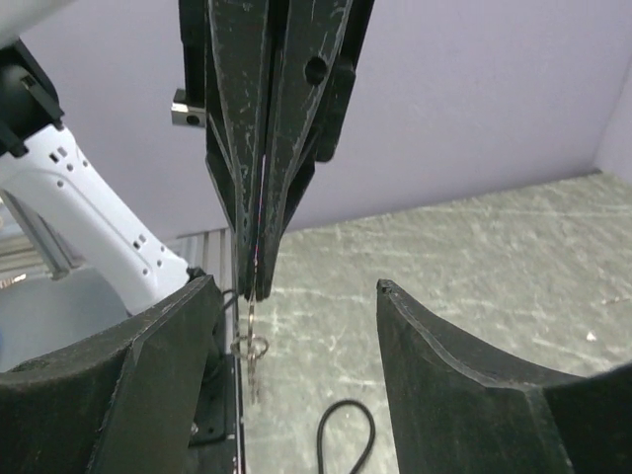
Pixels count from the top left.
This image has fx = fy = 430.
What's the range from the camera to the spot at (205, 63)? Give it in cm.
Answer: About 16.6 centimetres.
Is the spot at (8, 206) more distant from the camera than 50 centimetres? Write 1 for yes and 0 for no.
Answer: 1
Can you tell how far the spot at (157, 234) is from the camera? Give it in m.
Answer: 0.760 metres, roughly.
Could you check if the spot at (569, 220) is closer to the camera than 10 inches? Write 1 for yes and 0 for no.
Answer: 0
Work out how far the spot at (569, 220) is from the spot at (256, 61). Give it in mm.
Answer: About 712 millimetres, straight-line.
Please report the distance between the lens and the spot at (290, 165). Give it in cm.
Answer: It's about 15.0 centimetres away.
